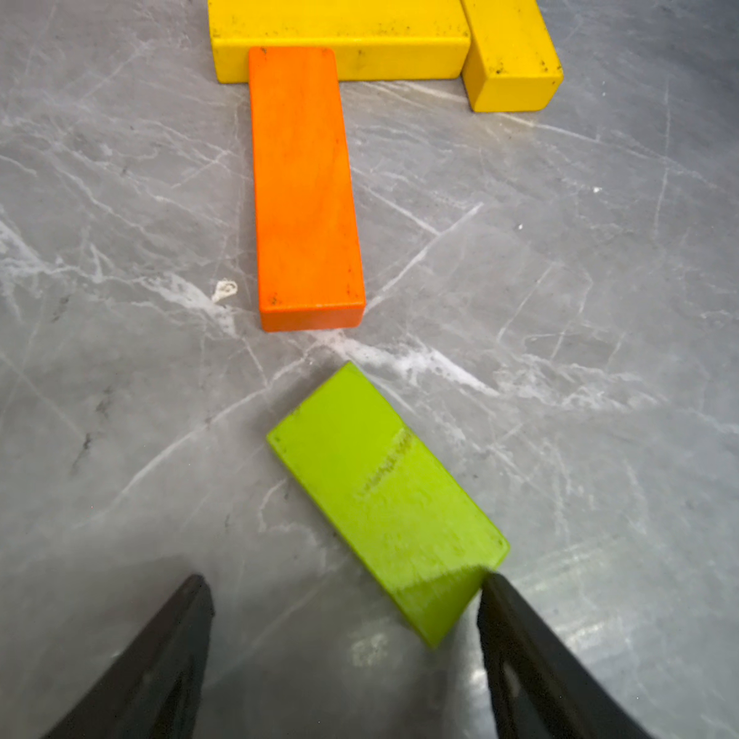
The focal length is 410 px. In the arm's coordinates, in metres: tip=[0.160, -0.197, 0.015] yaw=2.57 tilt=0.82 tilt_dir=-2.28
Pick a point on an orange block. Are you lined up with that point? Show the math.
Orange block: at (309, 247)
Where the gripper would land if it went straight down: (344, 590)
Error right in the picture ~ -0.013 m
Error up in the picture ~ 0.082 m
Picture right, in the arm's axes = (cos(yaw), sin(yaw)) = (cos(2.57), sin(2.57)) = (-0.841, 0.541)
Picture up, in the arm's axes = (-sin(yaw), cos(yaw)) = (-0.541, -0.841)
Move = error right * picture right + error up * picture up = -0.013 * (-0.841, 0.541) + 0.082 * (-0.541, -0.841) = (-0.033, -0.076) m
New position = tip + move = (0.160, -0.197) + (-0.033, -0.076) = (0.127, -0.273) m
Length of the move = sqrt((-0.033)**2 + (-0.076)**2) = 0.083 m
Lined up (within 0.02 m)? 0.083 >= 0.02, so no
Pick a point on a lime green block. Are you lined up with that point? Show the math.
Lime green block: at (399, 509)
Where the gripper would land if it went straight down: (344, 590)
Error right in the picture ~ 0.011 m
Error up in the picture ~ 0.018 m
Picture right, in the arm's axes = (cos(yaw), sin(yaw)) = (cos(2.57), sin(2.57)) = (-0.841, 0.541)
Picture up, in the arm's axes = (-sin(yaw), cos(yaw)) = (-0.541, -0.841)
Move = error right * picture right + error up * picture up = 0.011 * (-0.841, 0.541) + 0.018 * (-0.541, -0.841) = (-0.019, -0.009) m
New position = tip + move = (0.160, -0.197) + (-0.019, -0.009) = (0.141, -0.206) m
Length of the move = sqrt((-0.019)**2 + (-0.009)**2) = 0.021 m
Lined up (within 0.02 m)? 0.021 >= 0.02, so no
